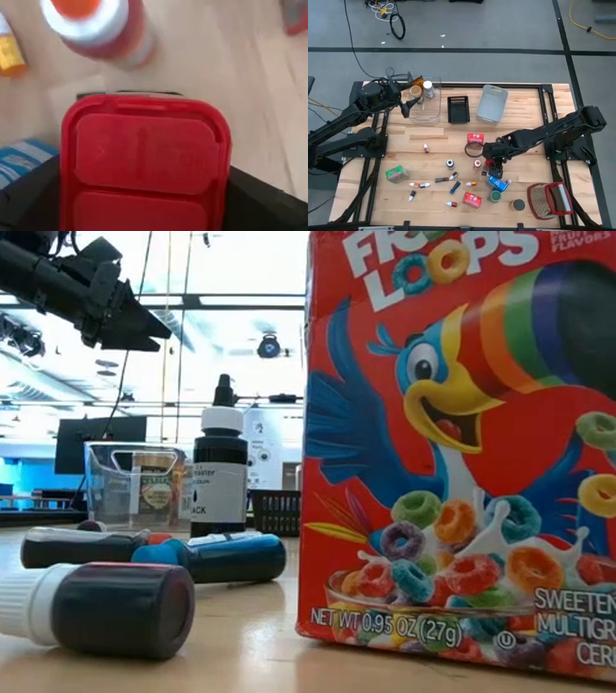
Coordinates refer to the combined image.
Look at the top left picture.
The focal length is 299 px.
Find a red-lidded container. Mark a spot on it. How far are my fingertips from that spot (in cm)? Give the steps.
Where the fingertips would meet: pixel (140, 164), depth ≈ 10.9 cm
Red-lidded container: pixel (143, 188), depth ≈ 8.4 cm
Forward = object depth - fingertip depth = 8.4 - 10.9 = -2.5 cm
Right of the fingertips ≈ -0.2 cm
Down from the fingertips ≈ 0.2 cm
Straight-line distance = √(forward² + right² + down²) = √((-2.5)² + (-0.2)² + 0.2²) = 2.5 cm
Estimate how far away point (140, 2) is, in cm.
11.8
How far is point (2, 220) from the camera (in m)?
0.06
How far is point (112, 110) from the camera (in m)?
0.08
